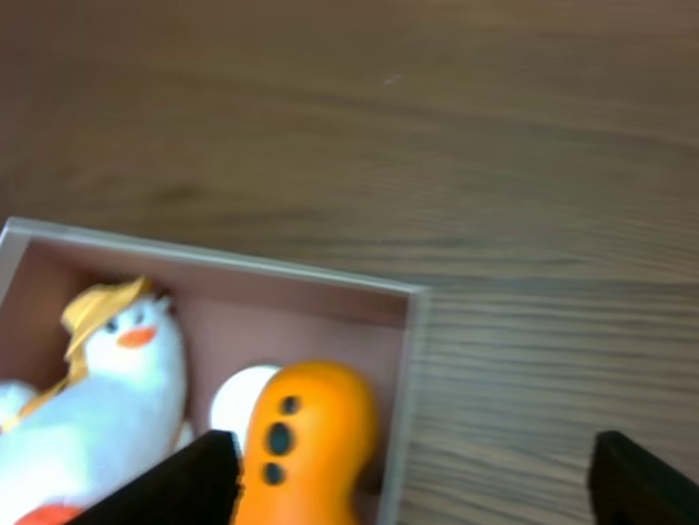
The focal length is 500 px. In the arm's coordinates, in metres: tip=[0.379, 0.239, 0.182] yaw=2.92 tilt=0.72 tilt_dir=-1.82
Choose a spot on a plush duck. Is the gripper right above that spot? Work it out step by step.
Plush duck: at (88, 434)
Going straight down, the gripper lands at: (396, 439)
Error right in the picture ≈ -0.137 m
Error up in the picture ≈ 0.001 m
Picture right, in the arm's axes = (cos(yaw), sin(yaw)) = (cos(2.92), sin(2.92)) = (-0.976, 0.220)
Picture up, in the arm's axes = (-sin(yaw), cos(yaw)) = (-0.220, -0.976)
Move = error right * picture right + error up * picture up = -0.137 * (-0.976, 0.220) + 0.001 * (-0.220, -0.976) = (0.133, -0.031) m
New position = tip + move = (0.379, 0.239) + (0.133, -0.031) = (0.512, 0.208) m
Distance to move = sqrt(0.133^2 + (-0.031)^2) = 0.137 m
Lined up (within 0.02 m)? 0.137 >= 0.02, so no
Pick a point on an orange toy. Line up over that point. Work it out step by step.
Orange toy: at (314, 426)
Going straight down, the gripper lands at: (396, 439)
Error right in the picture ≈ -0.036 m
Error up in the picture ≈ 0.006 m
Picture right, in the arm's axes = (cos(yaw), sin(yaw)) = (cos(2.92), sin(2.92)) = (-0.976, 0.220)
Picture up, in the arm's axes = (-sin(yaw), cos(yaw)) = (-0.220, -0.976)
Move = error right * picture right + error up * picture up = -0.036 * (-0.976, 0.220) + 0.006 * (-0.220, -0.976) = (0.034, -0.014) m
New position = tip + move = (0.379, 0.239) + (0.034, -0.014) = (0.413, 0.225) m
Distance to move = sqrt(0.034^2 + (-0.014)^2) = 0.037 m
Lined up already (within 0.02 m)? 0.037 >= 0.02, so no
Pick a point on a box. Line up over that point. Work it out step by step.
Box: at (266, 310)
Going straight down, the gripper lands at: (396, 439)
Error right in the picture ≈ -0.080 m
Error up in the picture ≈ 0.074 m
Picture right, in the arm's axes = (cos(yaw), sin(yaw)) = (cos(2.92), sin(2.92)) = (-0.976, 0.220)
Picture up, in the arm's axes = (-sin(yaw), cos(yaw)) = (-0.220, -0.976)
Move = error right * picture right + error up * picture up = -0.080 * (-0.976, 0.220) + 0.074 * (-0.220, -0.976) = (0.062, -0.090) m
New position = tip + move = (0.379, 0.239) + (0.062, -0.090) = (0.441, 0.149) m
Distance to move = sqrt(0.062^2 + (-0.090)^2) = 0.109 m
Lined up already (within 0.02 m)? 0.109 >= 0.02, so no
